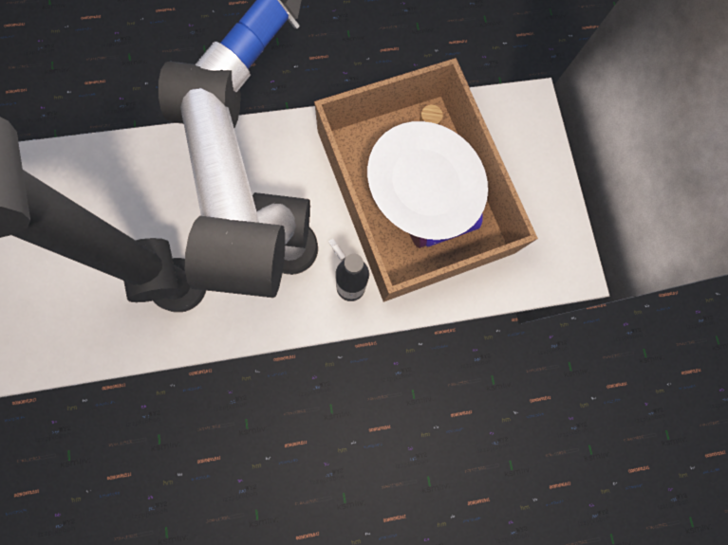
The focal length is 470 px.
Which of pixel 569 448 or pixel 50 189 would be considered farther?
pixel 569 448

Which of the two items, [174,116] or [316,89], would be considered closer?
[174,116]

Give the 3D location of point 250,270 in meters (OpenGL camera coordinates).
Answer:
(-0.118, 0.002, -0.492)

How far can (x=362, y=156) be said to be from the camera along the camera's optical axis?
101.8 centimetres

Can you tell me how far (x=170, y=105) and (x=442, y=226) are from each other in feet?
1.633

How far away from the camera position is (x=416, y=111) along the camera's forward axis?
104.6 centimetres

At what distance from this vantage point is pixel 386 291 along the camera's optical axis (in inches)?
33.97

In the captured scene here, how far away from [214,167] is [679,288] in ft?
5.543

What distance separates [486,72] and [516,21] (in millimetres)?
264

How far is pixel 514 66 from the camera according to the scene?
1786 mm

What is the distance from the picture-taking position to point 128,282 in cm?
75.4

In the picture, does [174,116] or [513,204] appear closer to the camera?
[174,116]

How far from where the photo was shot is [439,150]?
931 mm

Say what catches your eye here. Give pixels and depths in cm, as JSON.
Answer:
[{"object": "plate", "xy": [427, 180], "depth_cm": 91.1}, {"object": "cylinder", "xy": [431, 115], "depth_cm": 101.7}, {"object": "bottle", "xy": [351, 278], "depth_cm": 78.3}]

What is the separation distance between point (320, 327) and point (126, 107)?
1260mm

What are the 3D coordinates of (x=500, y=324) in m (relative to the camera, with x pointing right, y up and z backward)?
(0.462, -0.176, -1.590)

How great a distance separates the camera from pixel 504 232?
3.232 feet

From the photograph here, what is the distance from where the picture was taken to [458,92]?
0.961 metres
